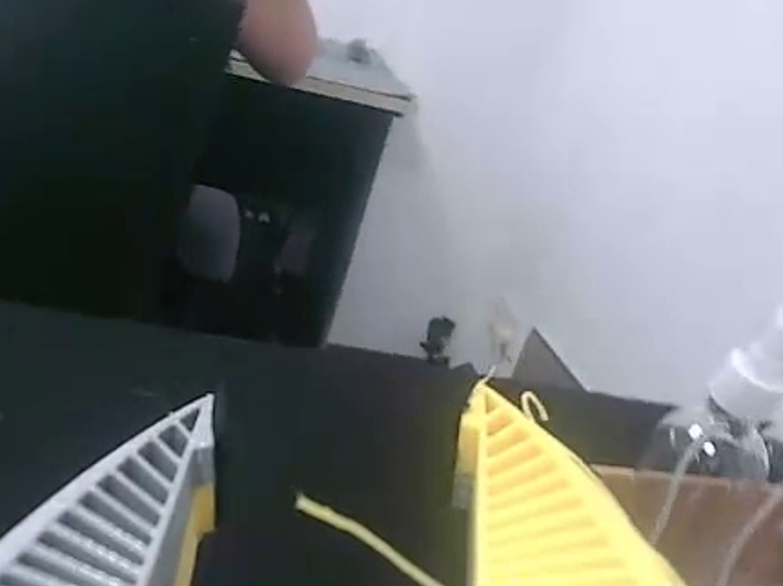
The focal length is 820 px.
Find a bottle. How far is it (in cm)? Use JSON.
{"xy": [709, 439], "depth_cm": 30.9}
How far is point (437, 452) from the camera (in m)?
0.437
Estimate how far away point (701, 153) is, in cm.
106.5
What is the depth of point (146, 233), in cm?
77.4
